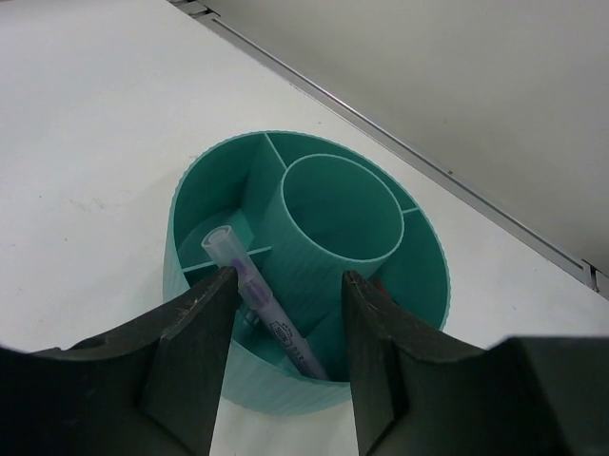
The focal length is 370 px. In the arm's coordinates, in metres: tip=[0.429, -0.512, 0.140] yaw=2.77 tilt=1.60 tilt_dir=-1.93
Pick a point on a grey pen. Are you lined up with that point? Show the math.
Grey pen: at (266, 314)
Spot straight below the gripper: (272, 299)
Offset right in the picture ≈ -0.001 m
Offset up in the picture ≈ -0.005 m
Picture right, in the arm's axes = (cos(yaw), sin(yaw)) = (cos(2.77), sin(2.77)) = (-0.932, 0.363)
Picture up, in the arm's axes = (-sin(yaw), cos(yaw)) = (-0.363, -0.932)
Move = offset right × picture right + offset up × picture up = -0.001 × (-0.932, 0.363) + (-0.005) × (-0.363, -0.932) = (0.003, 0.004) m
Target = tip + move = (0.429, -0.512) + (0.003, 0.004) = (0.432, -0.508) m
Length of the move = √(0.003² + 0.004²) = 0.005 m
Lined up (within 0.02 m)? 0.005 < 0.02, so yes
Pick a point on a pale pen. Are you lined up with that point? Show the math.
Pale pen: at (256, 296)
Spot straight below the gripper: (272, 299)
Offset right in the picture ≈ -0.009 m
Offset up in the picture ≈ -0.002 m
Picture right, in the arm's axes = (cos(yaw), sin(yaw)) = (cos(2.77), sin(2.77)) = (-0.932, 0.363)
Picture up, in the arm's axes = (-sin(yaw), cos(yaw)) = (-0.363, -0.932)
Move = offset right × picture right + offset up × picture up = -0.009 × (-0.932, 0.363) + (-0.002) × (-0.363, -0.932) = (0.009, -0.001) m
Target = tip + move = (0.429, -0.512) + (0.009, -0.001) = (0.438, -0.513) m
Length of the move = √(0.009² + (-0.001)²) = 0.009 m
Lined up (within 0.02 m)? 0.009 < 0.02, so yes
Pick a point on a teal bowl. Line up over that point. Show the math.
Teal bowl: at (419, 285)
Spot straight below the gripper: (272, 299)
Offset right in the picture ≈ 0.089 m
Offset up in the picture ≈ 0.035 m
Picture right, in the arm's axes = (cos(yaw), sin(yaw)) = (cos(2.77), sin(2.77)) = (-0.932, 0.363)
Picture up, in the arm's axes = (-sin(yaw), cos(yaw)) = (-0.363, -0.932)
Move = offset right × picture right + offset up × picture up = 0.089 × (-0.932, 0.363) + 0.035 × (-0.363, -0.932) = (-0.096, 0.000) m
Target = tip + move = (0.429, -0.512) + (-0.096, 0.000) = (0.333, -0.512) m
Length of the move = √((-0.096)² + 0.000²) = 0.096 m
Lined up to begin with (within 0.02 m)? 0.096 ≥ 0.02, so no
